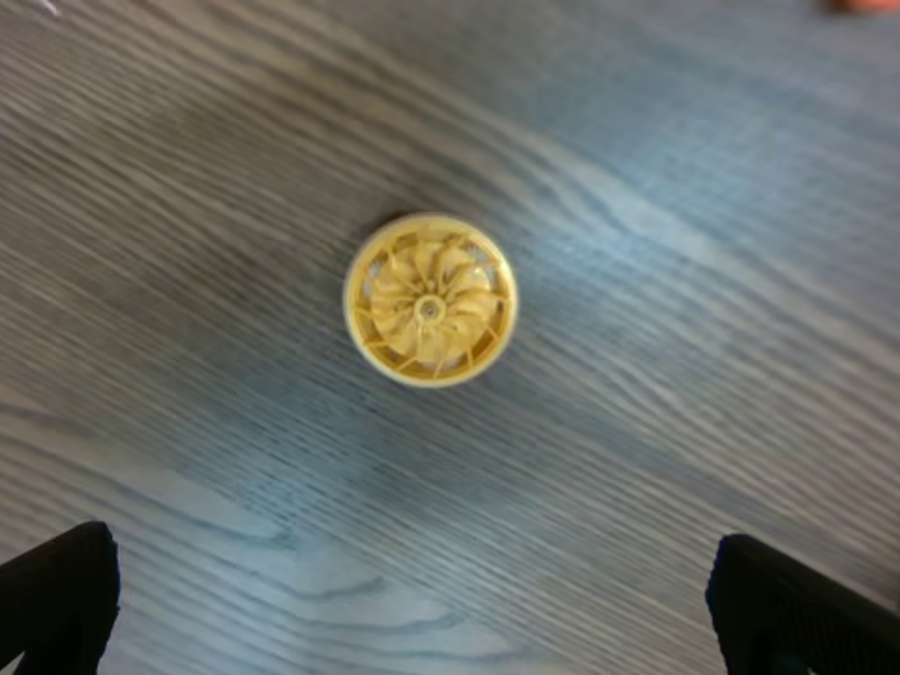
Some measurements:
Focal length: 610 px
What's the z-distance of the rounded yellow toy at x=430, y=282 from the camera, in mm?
177 mm.
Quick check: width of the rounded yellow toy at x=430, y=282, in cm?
5.1 cm.
